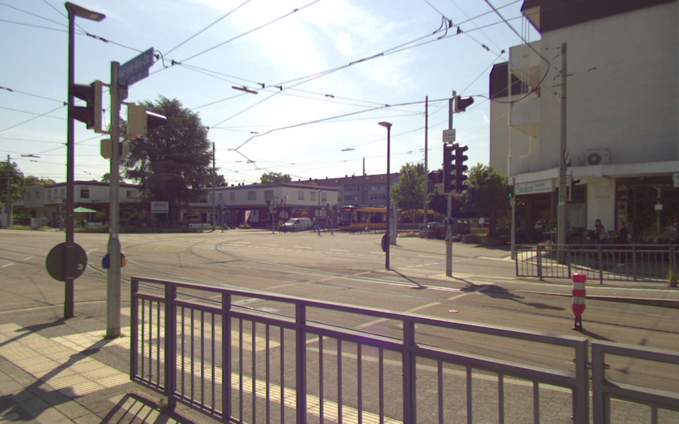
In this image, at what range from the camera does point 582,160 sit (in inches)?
802

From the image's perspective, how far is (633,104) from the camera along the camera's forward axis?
19337 mm

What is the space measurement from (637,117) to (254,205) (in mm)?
60774

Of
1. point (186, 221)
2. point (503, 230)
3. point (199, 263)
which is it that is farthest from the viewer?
point (186, 221)

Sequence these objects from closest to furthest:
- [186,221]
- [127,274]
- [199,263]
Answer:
1. [127,274]
2. [199,263]
3. [186,221]

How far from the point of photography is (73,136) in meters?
6.71

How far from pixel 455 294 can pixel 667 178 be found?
45.1 ft

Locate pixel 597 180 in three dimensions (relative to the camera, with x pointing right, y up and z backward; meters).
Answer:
(11.13, 1.30, -20.05)

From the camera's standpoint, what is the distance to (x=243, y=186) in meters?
75.7

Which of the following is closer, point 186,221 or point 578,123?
point 578,123

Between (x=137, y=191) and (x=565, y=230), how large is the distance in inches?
2714

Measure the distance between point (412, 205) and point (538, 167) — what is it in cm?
2310

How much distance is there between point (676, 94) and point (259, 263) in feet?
57.6

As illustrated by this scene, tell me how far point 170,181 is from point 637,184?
190 ft

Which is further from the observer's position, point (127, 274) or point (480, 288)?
point (127, 274)

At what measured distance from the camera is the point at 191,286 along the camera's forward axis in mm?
10564

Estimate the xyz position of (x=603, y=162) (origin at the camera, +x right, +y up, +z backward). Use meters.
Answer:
(11.04, 2.02, -19.44)

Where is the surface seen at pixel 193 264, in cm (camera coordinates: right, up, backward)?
(-515, -179, -1564)

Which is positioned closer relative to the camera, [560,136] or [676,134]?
[676,134]

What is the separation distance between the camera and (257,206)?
241ft

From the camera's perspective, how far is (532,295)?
33.3 feet

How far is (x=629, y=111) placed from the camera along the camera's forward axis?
1941 cm

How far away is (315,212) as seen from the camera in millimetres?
76526
